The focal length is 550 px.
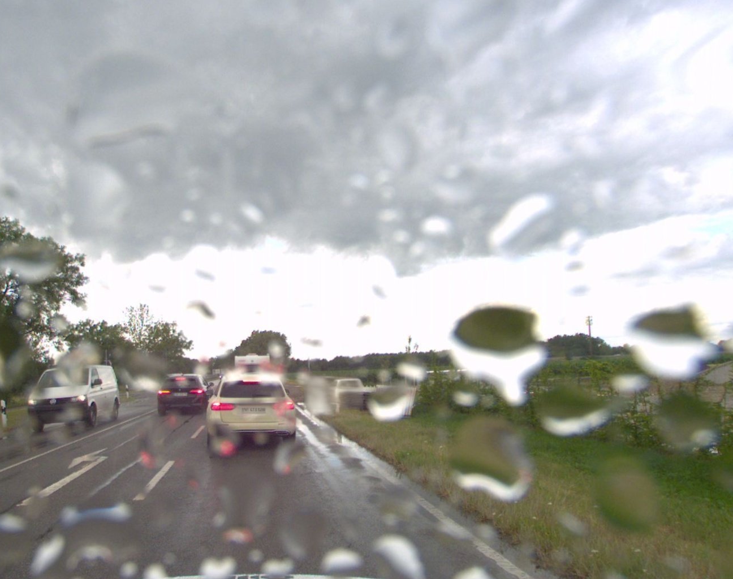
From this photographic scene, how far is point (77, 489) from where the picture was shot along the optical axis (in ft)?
20.7

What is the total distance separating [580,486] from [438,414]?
40.5 ft

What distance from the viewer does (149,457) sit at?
8920 millimetres

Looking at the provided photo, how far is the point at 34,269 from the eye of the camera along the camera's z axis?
30739 millimetres

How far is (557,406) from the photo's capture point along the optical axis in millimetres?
14092

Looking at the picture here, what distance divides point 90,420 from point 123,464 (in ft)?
27.0

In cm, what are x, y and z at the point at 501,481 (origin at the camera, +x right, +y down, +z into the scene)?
(155, 229, 684)

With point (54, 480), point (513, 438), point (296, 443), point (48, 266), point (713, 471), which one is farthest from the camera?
point (48, 266)

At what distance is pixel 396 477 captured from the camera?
7.72m

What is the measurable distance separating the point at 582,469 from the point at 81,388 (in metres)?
13.5

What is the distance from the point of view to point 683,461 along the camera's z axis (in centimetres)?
1002

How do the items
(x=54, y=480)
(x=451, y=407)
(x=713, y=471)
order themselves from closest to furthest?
(x=54, y=480) → (x=713, y=471) → (x=451, y=407)

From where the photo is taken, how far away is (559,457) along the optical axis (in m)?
11.3

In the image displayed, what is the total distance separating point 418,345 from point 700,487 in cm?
2665

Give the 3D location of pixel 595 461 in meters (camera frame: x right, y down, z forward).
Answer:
(3.98, 3.12, 10.77)

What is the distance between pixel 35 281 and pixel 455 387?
24579 millimetres

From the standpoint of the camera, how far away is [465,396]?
64.8 feet

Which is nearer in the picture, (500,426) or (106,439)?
(106,439)

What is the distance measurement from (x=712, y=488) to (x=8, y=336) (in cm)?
3474

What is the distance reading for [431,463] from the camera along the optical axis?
26.4 feet

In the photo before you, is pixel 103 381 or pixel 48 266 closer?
pixel 103 381

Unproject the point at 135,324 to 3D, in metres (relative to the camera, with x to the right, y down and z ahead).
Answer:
(-32.84, 4.51, 73.07)

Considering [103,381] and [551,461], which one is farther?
[103,381]
